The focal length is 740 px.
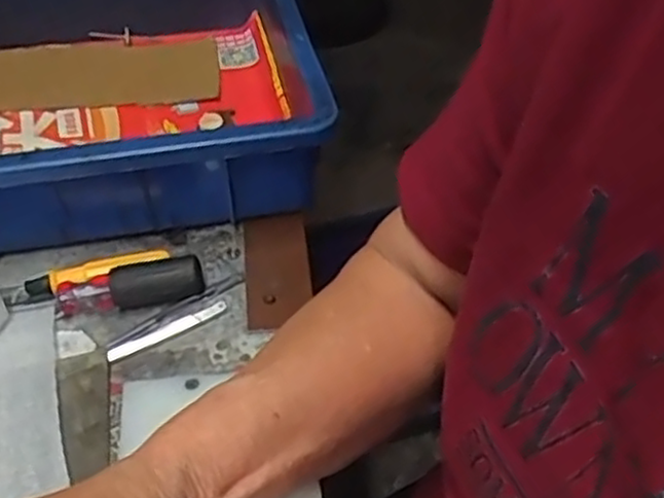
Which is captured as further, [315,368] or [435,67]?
[435,67]

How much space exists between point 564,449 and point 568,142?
0.319 feet

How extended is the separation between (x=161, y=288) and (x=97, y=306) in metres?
0.039

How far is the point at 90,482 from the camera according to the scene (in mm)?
244

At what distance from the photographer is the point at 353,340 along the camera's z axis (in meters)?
0.330

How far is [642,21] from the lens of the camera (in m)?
0.201

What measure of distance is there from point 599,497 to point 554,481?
0.067 ft

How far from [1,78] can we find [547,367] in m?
0.574

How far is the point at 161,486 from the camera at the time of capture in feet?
0.844

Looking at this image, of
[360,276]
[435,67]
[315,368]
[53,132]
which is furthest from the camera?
[435,67]

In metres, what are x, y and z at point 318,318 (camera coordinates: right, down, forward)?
(-0.006, 0.032, 0.341)

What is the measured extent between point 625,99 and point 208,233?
314mm

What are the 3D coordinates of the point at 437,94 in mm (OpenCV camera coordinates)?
(316, -464, 2222)

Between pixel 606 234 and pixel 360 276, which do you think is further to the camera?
pixel 360 276

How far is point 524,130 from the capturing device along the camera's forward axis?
0.233 metres

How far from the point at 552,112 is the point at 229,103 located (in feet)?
1.265

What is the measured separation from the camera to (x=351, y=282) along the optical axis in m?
0.357

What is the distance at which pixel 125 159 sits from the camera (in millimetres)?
414

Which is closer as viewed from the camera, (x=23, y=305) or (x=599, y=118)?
(x=599, y=118)

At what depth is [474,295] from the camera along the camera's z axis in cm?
26.6

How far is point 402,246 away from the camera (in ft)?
1.180

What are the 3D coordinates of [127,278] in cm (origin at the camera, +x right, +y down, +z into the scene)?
(-11.6, 1.7, 42.1)

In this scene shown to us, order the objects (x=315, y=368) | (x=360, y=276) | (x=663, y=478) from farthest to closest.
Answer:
(x=360, y=276) → (x=315, y=368) → (x=663, y=478)
